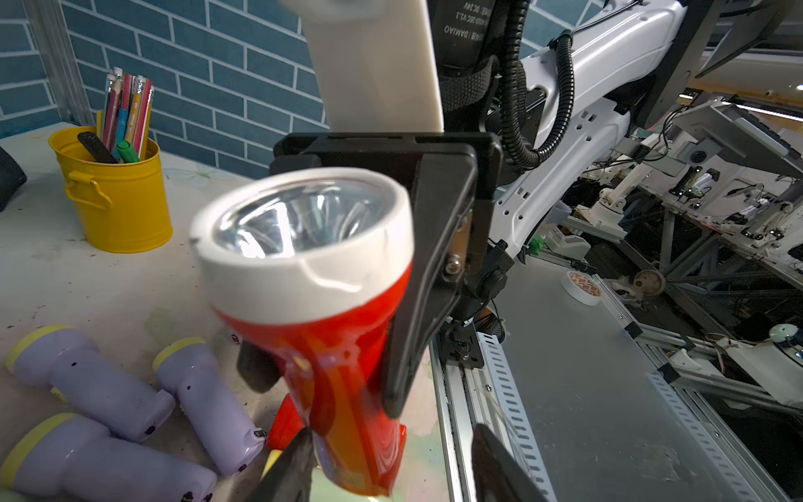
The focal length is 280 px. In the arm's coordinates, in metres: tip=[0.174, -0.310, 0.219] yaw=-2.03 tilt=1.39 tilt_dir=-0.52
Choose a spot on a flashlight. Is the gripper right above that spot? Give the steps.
Flashlight: at (101, 380)
Spot straight below the gripper: (392, 428)
Error right in the picture ≈ -0.193 m
Error up in the picture ≈ 0.086 m
Picture right, in the arm's axes = (cos(yaw), sin(yaw)) = (cos(-2.03), sin(-2.03)) = (-0.443, -0.896)
Picture up, in the arm's axes = (-sin(yaw), cos(yaw)) = (0.896, -0.443)
Move = error right · picture right + error up · picture up = -0.193 · (-0.443, -0.896) + 0.086 · (0.896, -0.443) = (0.163, 0.135) m
New position = tip + move = (0.174, -0.310) + (0.163, 0.135) = (0.337, -0.175) m
Length of the move = √(0.163² + 0.135²) = 0.212 m
Lined up (within 0.02 m)? 0.212 ≥ 0.02, so no
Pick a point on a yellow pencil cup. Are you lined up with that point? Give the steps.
Yellow pencil cup: at (118, 195)
Spot straight below the gripper: (392, 428)
Error right in the picture ≈ -0.286 m
Error up in the picture ≈ 0.259 m
Picture right, in the arm's axes = (cos(yaw), sin(yaw)) = (cos(-2.03), sin(-2.03)) = (-0.443, -0.896)
Picture up, in the arm's axes = (-sin(yaw), cos(yaw)) = (0.896, -0.443)
Move = error right · picture right + error up · picture up = -0.286 · (-0.443, -0.896) + 0.259 · (0.896, -0.443) = (0.359, 0.142) m
New position = tip + move = (0.174, -0.310) + (0.359, 0.142) = (0.533, -0.168) m
Length of the move = √(0.359² + 0.142²) = 0.386 m
Lined up (within 0.02 m)? 0.386 ≥ 0.02, so no
